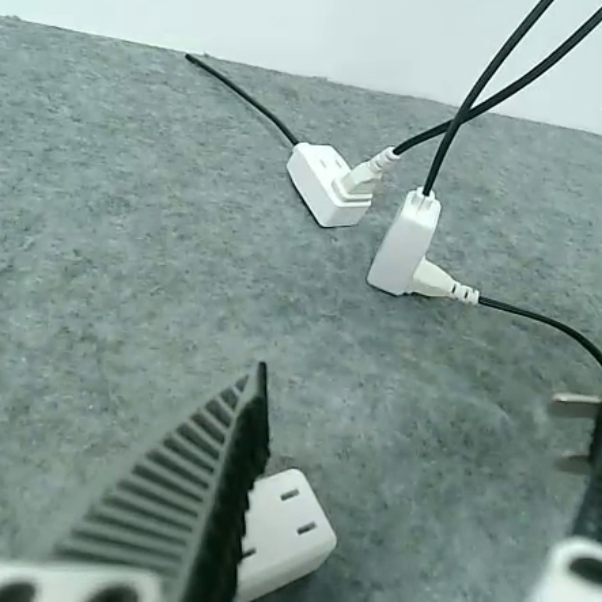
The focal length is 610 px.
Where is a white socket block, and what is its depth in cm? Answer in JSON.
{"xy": [315, 166], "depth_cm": 34.7}
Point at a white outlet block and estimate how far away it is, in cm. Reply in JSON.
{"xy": [288, 540], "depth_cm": 19.2}
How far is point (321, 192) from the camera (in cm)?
34.2
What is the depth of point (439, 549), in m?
0.230
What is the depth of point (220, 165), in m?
0.357
